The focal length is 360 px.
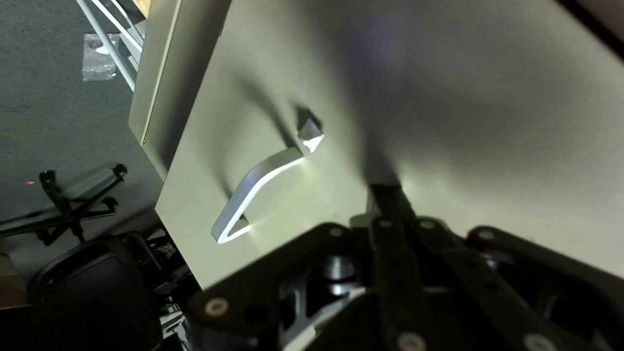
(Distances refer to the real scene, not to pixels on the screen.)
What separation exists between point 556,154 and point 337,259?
0.281ft

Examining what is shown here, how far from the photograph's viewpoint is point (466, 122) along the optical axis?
14.1cm

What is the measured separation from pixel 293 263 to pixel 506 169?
0.302ft

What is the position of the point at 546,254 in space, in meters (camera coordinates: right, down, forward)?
(0.071, 0.024, 0.110)

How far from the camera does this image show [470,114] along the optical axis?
0.139 metres

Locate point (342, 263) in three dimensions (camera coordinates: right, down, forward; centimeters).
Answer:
(0.9, 2.9, 12.0)

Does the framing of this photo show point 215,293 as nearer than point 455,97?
Yes

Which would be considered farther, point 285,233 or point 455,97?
point 285,233

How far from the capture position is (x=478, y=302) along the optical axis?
0.083m

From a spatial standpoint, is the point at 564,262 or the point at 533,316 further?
the point at 564,262

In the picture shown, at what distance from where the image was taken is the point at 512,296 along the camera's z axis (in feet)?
0.277

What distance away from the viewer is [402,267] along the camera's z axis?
0.097m

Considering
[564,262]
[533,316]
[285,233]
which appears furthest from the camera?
[285,233]

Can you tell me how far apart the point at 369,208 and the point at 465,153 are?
46mm

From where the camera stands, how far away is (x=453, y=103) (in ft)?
0.464

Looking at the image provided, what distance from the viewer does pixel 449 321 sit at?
0.281 feet

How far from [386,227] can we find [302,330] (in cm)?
4.5

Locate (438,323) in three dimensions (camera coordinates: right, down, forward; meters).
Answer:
(0.029, 0.035, 0.085)

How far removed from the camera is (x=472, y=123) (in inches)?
5.50

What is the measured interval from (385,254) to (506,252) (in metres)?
0.041

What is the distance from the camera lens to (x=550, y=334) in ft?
0.231

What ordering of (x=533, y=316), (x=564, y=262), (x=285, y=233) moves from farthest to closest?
(x=285, y=233) → (x=564, y=262) → (x=533, y=316)

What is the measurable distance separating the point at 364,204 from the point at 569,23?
0.301ft
